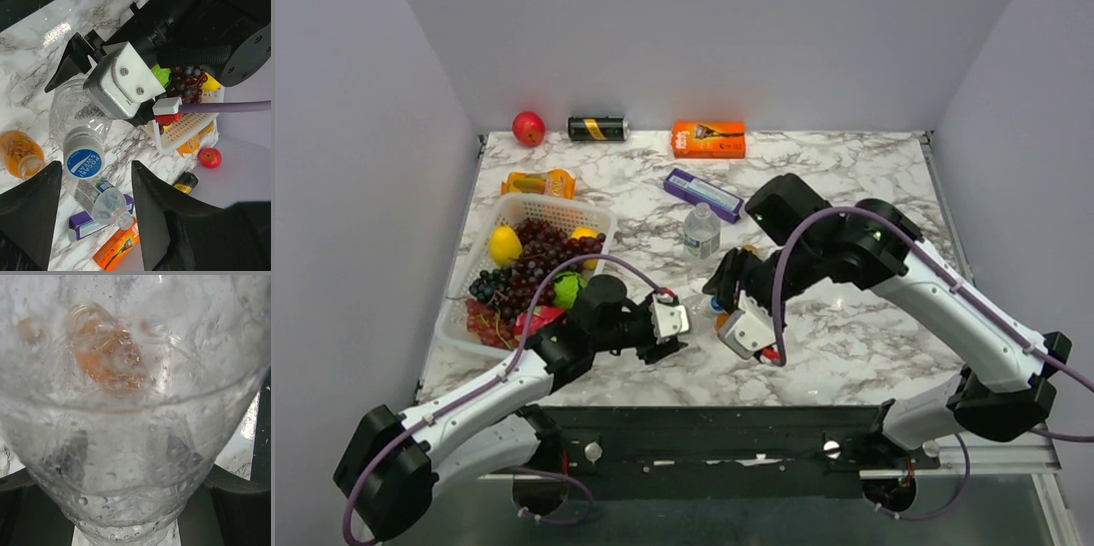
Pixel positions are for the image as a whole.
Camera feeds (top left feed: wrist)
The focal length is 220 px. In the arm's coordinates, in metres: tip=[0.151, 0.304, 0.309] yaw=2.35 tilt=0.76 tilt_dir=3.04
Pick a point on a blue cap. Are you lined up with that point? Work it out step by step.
Blue cap: at (84, 160)
Going straight down, the gripper lands at: (86, 159)
Error right in the image: about -0.001 m
Error up in the image: about -0.001 m
Image right, in the arm's axes = (cos(yaw), sin(yaw)) = (cos(2.35), sin(2.35)) = (-0.703, 0.711)
Image up, in the arm's axes = (-sin(yaw), cos(yaw)) = (-0.711, -0.703)
Move = error right * image right + error up * image up = -0.001 * (-0.703, 0.711) + (-0.001) * (-0.711, -0.703) = (0.001, 0.000) m
New position = tip + move = (0.151, 0.304) + (0.001, 0.000) = (0.152, 0.304) m
Distance to move = sqrt(0.001^2 + 0.000^2) = 0.001 m
Lined up (within 0.02 m)? 0.001 < 0.02, so yes
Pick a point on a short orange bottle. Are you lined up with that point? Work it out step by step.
Short orange bottle: at (21, 154)
Going straight down, the gripper lands at: (86, 159)
Error right in the image: about 0.002 m
Error up in the image: about -0.082 m, after correcting for the viewing angle (in raw pixels, the point is above the landing spot)
Image right, in the arm's axes = (cos(yaw), sin(yaw)) = (cos(2.35), sin(2.35)) = (-0.703, 0.711)
Image up, in the arm's axes = (-sin(yaw), cos(yaw)) = (-0.711, -0.703)
Move = error right * image right + error up * image up = 0.002 * (-0.703, 0.711) + (-0.082) * (-0.711, -0.703) = (0.057, 0.059) m
New position = tip + move = (0.151, 0.304) + (0.057, 0.059) = (0.208, 0.363) m
Distance to move = sqrt(0.057^2 + 0.059^2) = 0.082 m
Lined up (within 0.02 m)? 0.082 >= 0.02, so no
